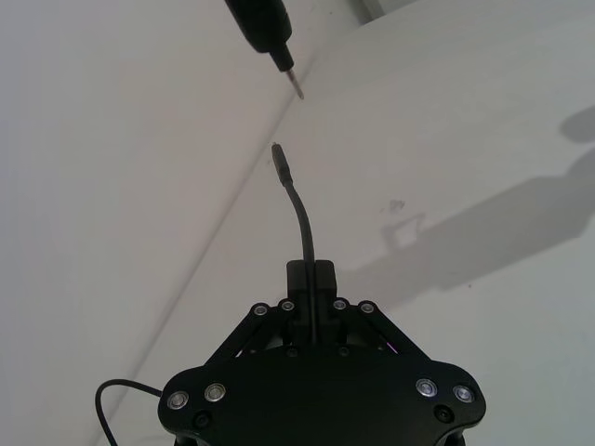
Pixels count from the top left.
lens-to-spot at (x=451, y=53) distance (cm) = 55.8
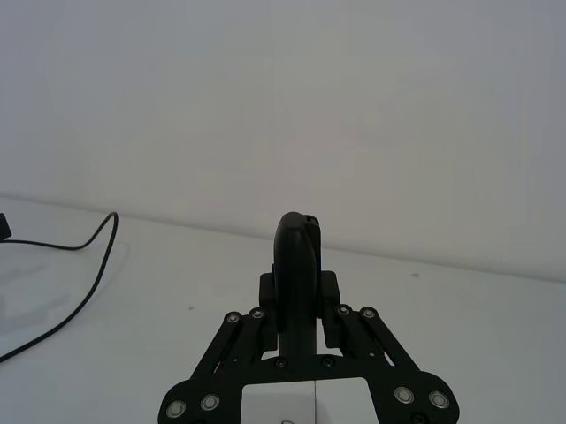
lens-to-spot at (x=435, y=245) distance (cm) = 45.6
